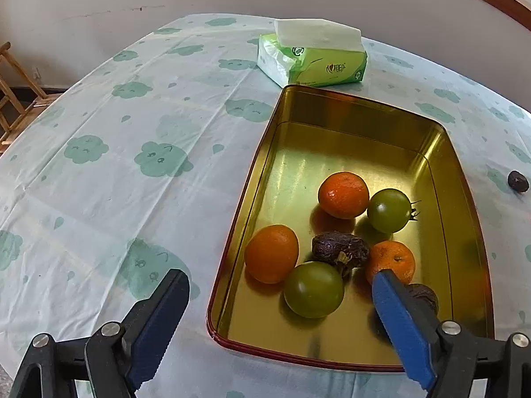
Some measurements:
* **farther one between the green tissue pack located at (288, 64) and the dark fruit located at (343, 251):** the green tissue pack
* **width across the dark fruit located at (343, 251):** 2.3 cm
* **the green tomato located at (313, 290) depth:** 15.3 cm
